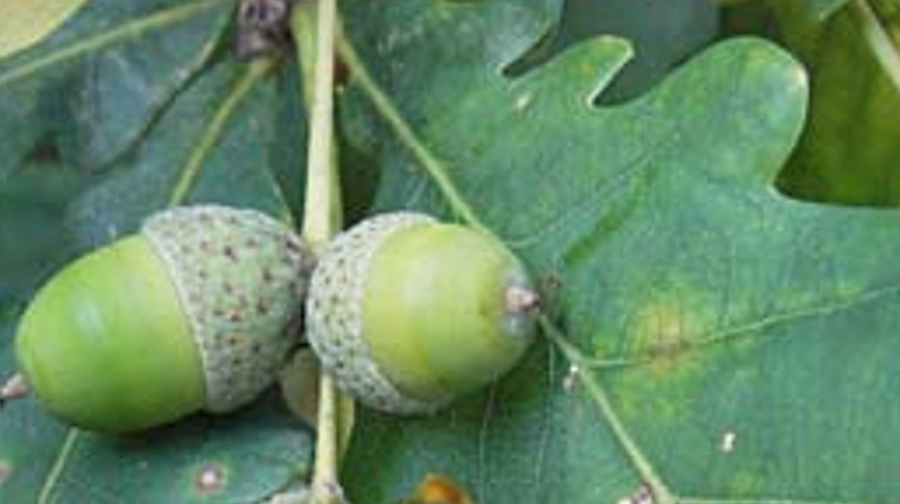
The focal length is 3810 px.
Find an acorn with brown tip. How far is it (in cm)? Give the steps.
Location: (166, 320)
Endpoints: (1, 393), (309, 257)
Span in pixels = √((309 − 1)² + (393 − 257)²) = 337 px
True span ≈ 2.8 cm
Depth = focal length × true span / span in pixels = 3810 × 2.8 / 337 = 31.7 cm
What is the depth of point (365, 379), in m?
0.31
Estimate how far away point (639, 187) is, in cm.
31.8
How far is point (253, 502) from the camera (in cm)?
31.9
